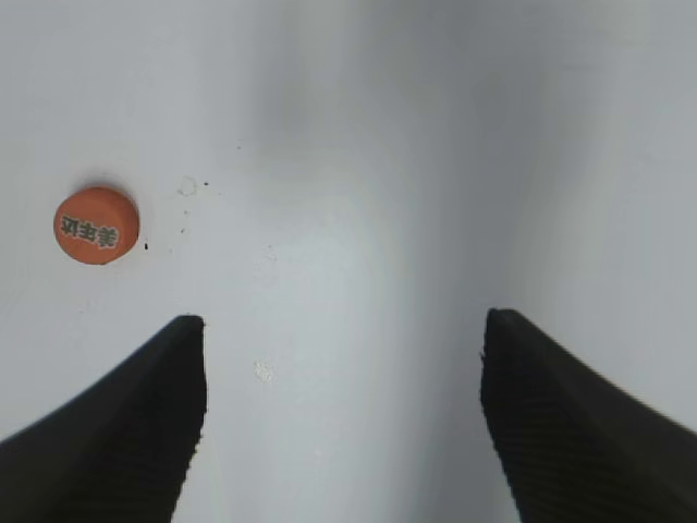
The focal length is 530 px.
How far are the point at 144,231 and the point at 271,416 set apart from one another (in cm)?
9.3

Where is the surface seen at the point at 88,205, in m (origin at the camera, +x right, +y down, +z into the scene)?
(-0.095, -0.014, 0.195)

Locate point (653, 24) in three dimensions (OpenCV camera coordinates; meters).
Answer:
(0.101, -0.073, 0.179)

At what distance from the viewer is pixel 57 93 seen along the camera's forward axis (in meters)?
0.195

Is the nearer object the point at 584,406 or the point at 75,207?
the point at 584,406

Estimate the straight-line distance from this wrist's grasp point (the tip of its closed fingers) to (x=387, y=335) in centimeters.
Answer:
9.6

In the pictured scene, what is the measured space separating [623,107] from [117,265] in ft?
0.648

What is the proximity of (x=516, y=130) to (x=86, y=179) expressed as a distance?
0.160m

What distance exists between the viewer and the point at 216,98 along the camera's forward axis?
0.193m

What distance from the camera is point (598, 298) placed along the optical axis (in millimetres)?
207

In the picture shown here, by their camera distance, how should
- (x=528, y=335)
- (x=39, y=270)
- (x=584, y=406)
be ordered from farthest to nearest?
(x=39, y=270), (x=528, y=335), (x=584, y=406)

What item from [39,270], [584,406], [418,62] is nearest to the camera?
[584,406]

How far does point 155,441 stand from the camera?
92 mm

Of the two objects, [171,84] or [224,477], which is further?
[224,477]

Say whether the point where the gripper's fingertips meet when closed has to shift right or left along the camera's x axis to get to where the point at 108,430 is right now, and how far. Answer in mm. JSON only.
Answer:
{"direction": "left", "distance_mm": 33}

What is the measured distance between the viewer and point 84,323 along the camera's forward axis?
0.223 metres

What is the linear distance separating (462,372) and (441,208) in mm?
69

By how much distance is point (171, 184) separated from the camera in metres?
0.202

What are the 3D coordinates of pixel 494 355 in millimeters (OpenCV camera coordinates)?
(30, 23, 111)

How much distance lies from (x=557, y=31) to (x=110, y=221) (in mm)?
170

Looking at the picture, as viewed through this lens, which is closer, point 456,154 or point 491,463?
point 456,154

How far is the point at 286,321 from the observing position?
21.5cm

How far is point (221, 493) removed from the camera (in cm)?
24.0

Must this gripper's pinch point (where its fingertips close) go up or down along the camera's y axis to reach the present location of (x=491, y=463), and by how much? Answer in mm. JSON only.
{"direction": "down", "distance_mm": 68}

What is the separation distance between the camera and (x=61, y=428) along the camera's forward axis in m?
0.076

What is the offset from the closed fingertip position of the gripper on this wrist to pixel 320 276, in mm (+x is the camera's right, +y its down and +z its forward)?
(-11, -12, 88)

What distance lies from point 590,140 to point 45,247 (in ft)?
0.697
